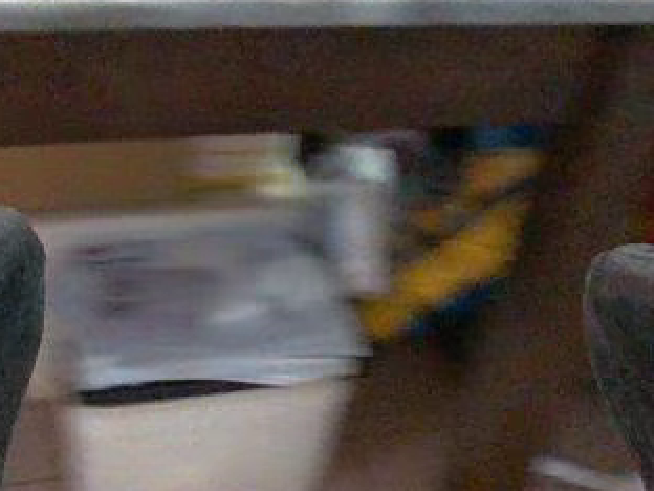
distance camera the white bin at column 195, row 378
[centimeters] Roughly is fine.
88 centimeters
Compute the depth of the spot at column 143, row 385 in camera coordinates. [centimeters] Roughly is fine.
87 centimeters
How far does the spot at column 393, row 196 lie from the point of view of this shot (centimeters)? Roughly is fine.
107 centimeters
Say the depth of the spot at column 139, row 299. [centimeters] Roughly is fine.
94 centimeters
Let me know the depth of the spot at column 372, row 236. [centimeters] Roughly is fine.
105 centimeters
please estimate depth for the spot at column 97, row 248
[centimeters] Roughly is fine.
100 centimeters
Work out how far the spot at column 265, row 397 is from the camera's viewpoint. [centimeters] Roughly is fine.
93 centimeters
